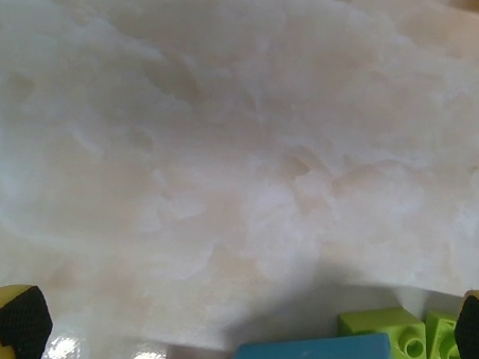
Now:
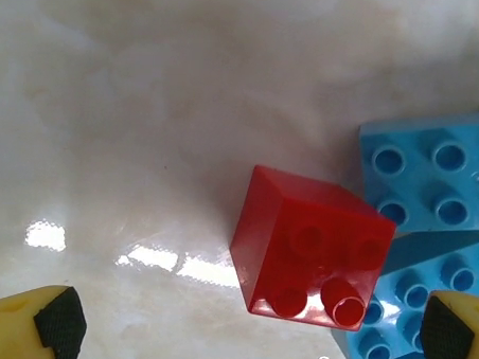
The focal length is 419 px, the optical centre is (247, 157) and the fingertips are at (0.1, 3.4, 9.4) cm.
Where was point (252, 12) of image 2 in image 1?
[144, 278]
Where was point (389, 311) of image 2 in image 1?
out of view
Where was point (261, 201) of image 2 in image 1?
out of view
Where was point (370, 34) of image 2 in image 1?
[236, 279]
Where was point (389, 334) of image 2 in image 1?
out of view
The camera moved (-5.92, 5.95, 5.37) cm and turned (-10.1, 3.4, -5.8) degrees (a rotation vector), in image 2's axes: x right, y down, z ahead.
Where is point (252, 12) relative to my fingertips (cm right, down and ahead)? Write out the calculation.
In image 1: (144, 278)
Lens distortion: small
Without the rotation = (144, 278) rotated by (10.1, -3.4, 5.8) degrees = (113, 191)
Parallax in y = 191 - 12 = 179 px
Pixels from centre = 191 - 157 = 34 px
Depth = (focal length × move down - pixels from centre × move ahead) / parallax = (419 × 5.95 - 34 × 5.37) / 179 = (2493.05 - 182.58) / 179 = 2310.47 / 179 = 12.9 cm
Right of the camera = (x - centre x) × depth / focal length = (252 - 247) × 12.9 / 419 = 0.2 cm
Down from the camera = (y - centre y) × depth / focal length = (12 - 157) × 12.9 / 419 = -4.5 cm
From the fingertips = (right, down, depth) - fingertips = (0.2, -4.5, 12.9) - (0.1, 3.4, 9.4) = (0.1, -7.9, 3.5) cm
Between the fingers? no
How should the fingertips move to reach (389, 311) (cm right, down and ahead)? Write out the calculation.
In image 1: out of view, so can't triangulate
Estimated depth ≈ 13.4 cm
Right of the camera = (x - centre x) × depth / focal length = (389 - 247) × 13.4 / 419 = 4.5 cm
Down from the camera = (y - centre y) × depth / focal length = (311 - 157) × 13.4 / 419 = 4.9 cm
From the fingertips = (right, down, depth) - fingertips = (4.5, 4.9, 13.4) - (0.1, 3.4, 9.4) = (4.4, 1.5, 4.0) cm
Between the fingers? no
